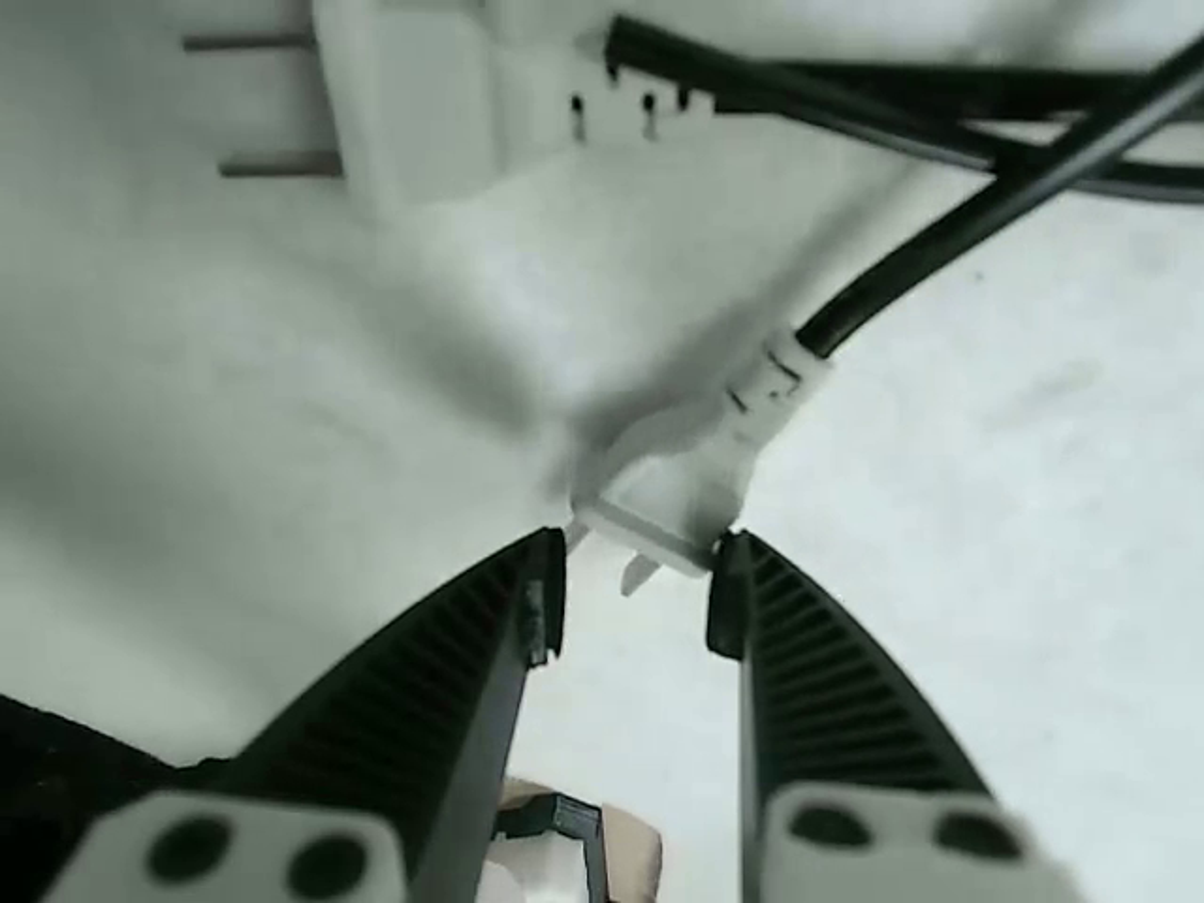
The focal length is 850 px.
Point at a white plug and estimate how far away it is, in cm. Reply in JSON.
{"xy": [697, 441], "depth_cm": 11.1}
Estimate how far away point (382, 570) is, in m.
0.155
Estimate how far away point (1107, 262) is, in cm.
10.1
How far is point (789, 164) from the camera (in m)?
0.098
